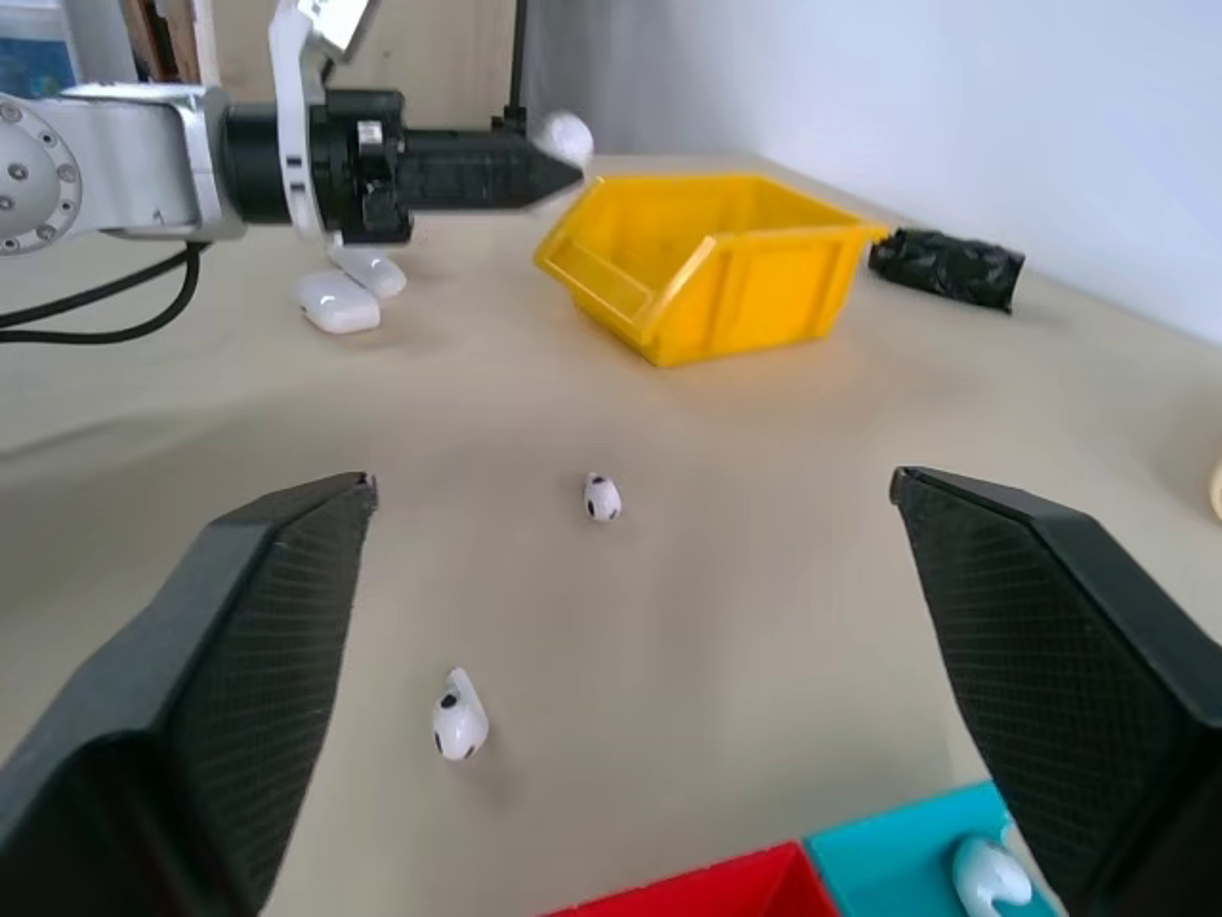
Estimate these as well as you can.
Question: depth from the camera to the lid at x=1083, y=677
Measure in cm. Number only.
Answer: 6.5

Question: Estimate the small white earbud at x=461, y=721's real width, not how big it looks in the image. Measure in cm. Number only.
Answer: 1.5

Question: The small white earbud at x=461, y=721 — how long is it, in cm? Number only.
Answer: 2.8

